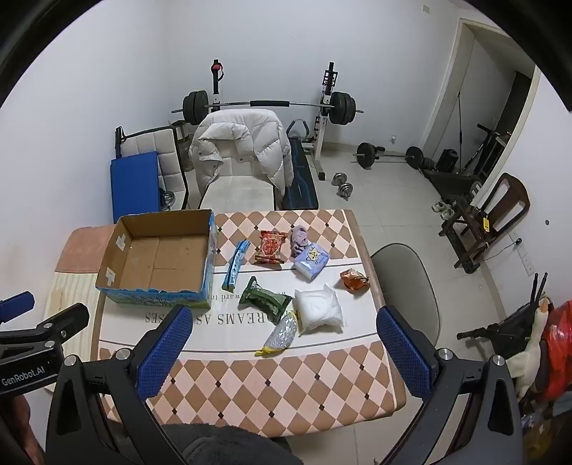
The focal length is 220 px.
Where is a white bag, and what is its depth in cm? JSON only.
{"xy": [319, 308], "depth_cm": 51.0}
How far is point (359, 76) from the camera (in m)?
1.658
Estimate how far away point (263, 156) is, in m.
1.187
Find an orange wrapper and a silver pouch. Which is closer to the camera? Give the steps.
Orange wrapper: at (353, 279), depth ~ 57.8 cm
Silver pouch: at (282, 334), depth ~ 48.7 cm
Comparison: 48.7 < 57.8
Closer: silver pouch
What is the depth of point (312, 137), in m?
2.189
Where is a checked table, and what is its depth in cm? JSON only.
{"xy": [250, 386], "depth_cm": 43.4}
